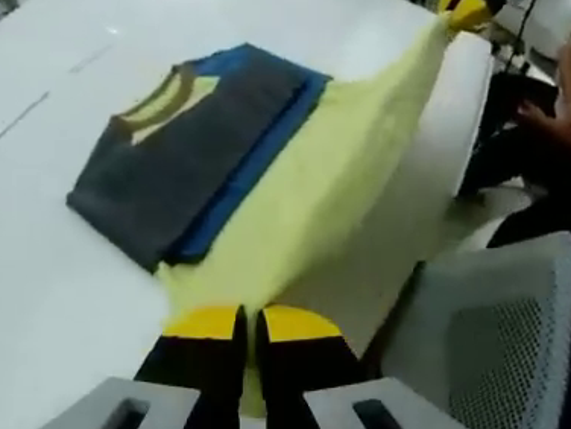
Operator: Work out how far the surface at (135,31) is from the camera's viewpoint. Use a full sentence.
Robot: The distance from the camera to the surface at (135,31) is 47 cm.
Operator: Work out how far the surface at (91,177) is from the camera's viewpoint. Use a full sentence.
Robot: The distance from the camera to the surface at (91,177) is 33 cm.
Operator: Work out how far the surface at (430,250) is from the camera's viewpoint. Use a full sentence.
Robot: The distance from the camera to the surface at (430,250) is 32 cm.
